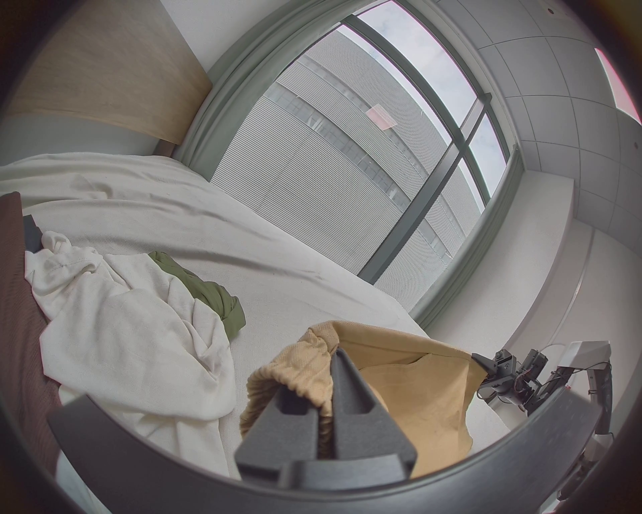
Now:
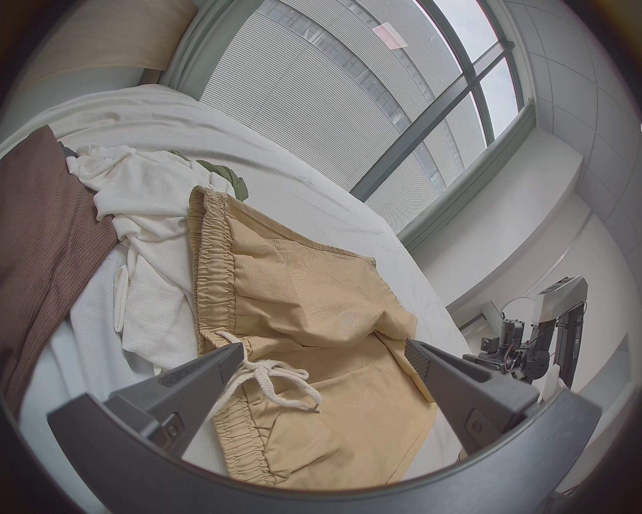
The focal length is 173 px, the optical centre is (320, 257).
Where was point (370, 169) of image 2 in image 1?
[377, 249]
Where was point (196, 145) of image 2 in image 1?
[190, 243]
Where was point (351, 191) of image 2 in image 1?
[360, 273]
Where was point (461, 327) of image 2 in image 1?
[490, 396]
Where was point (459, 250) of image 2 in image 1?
[476, 317]
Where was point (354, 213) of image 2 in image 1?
[367, 305]
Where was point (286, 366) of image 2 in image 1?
out of view
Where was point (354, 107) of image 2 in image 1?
[358, 191]
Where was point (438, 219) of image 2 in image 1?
[449, 289]
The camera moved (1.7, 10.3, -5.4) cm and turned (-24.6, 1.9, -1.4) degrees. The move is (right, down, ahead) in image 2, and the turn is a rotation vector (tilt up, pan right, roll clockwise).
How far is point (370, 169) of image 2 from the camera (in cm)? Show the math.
Same point in image 1: (377, 249)
Lens distortion: too large to triangulate
Depth: about 132.9 cm
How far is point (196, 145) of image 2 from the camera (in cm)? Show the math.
Same point in image 1: (190, 243)
Lens distortion: too large to triangulate
Depth: about 30.6 cm
